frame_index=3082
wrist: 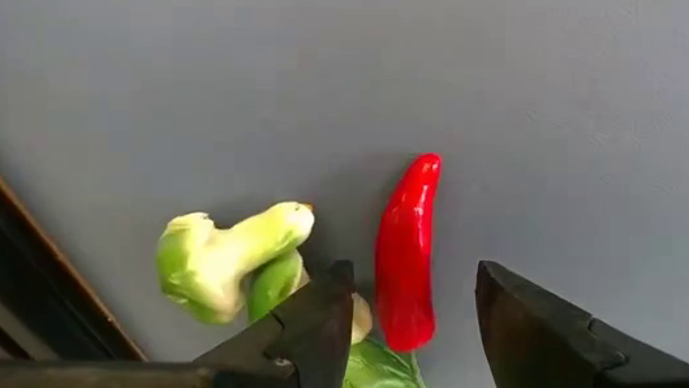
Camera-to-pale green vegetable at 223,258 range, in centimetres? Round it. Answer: 11
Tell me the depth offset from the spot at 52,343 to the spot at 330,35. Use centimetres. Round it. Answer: -4
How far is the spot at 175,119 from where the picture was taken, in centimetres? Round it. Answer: 11
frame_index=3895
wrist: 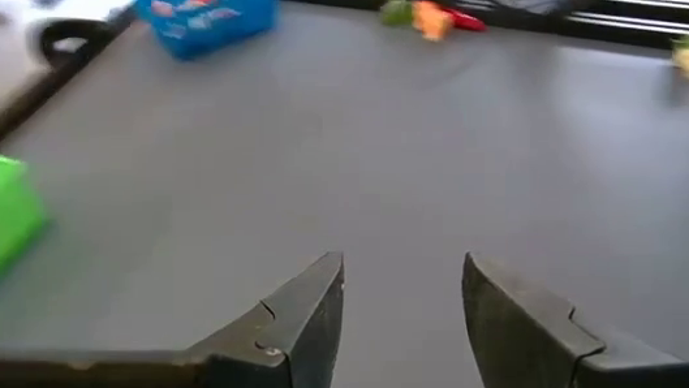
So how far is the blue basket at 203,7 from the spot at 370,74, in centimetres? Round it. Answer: 19
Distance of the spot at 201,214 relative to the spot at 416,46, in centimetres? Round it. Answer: 30
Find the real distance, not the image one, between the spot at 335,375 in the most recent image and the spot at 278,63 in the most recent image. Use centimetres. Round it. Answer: 34
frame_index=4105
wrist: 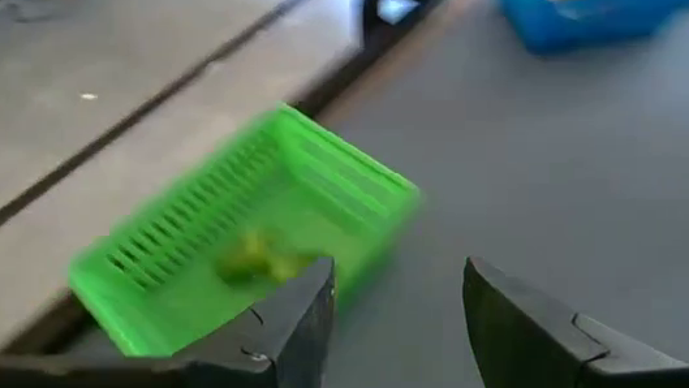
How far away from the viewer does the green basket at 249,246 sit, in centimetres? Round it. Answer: 25
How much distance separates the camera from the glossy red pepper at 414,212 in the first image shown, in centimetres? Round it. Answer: 11
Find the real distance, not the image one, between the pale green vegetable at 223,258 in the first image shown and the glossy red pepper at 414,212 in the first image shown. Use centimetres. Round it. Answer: 5
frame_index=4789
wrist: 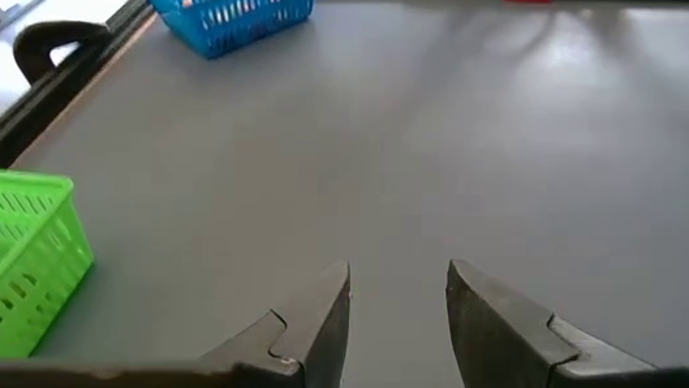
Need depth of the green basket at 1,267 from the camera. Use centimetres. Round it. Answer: 19
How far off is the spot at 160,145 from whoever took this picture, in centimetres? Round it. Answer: 33
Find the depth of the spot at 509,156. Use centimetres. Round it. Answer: 30
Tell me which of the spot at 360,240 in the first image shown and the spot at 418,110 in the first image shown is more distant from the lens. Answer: spot at 360,240 in the first image shown
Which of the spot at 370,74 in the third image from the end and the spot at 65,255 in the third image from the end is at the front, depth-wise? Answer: spot at 65,255 in the third image from the end
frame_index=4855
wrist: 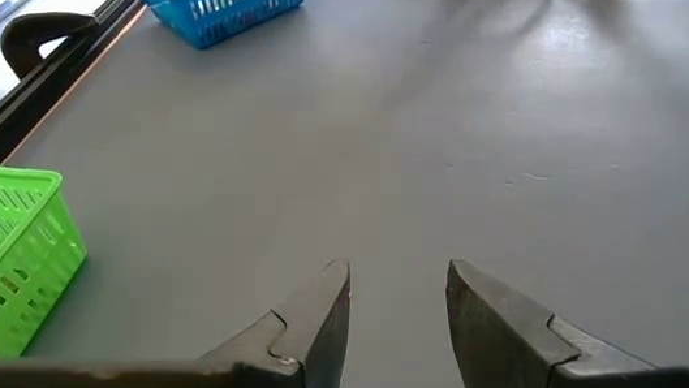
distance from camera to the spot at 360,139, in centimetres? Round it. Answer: 30
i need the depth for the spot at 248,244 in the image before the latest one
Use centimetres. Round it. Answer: 26
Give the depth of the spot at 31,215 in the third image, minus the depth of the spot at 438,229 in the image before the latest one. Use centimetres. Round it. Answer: 123
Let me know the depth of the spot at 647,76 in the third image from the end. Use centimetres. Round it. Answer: 32
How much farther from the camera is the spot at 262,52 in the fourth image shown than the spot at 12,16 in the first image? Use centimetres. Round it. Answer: 31
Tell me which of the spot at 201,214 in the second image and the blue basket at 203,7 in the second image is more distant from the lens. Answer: blue basket at 203,7 in the second image
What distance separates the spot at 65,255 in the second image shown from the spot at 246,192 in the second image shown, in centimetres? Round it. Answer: 15
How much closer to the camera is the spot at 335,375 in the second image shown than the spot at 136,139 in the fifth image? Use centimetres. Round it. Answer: 6
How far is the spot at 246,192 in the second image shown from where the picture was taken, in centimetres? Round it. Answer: 37
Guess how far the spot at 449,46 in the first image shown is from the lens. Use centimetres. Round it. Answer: 9
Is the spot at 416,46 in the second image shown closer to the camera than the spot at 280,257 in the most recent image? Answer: nope
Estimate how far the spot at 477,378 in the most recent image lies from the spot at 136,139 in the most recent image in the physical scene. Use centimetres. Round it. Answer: 31
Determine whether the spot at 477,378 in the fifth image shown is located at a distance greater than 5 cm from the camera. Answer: yep
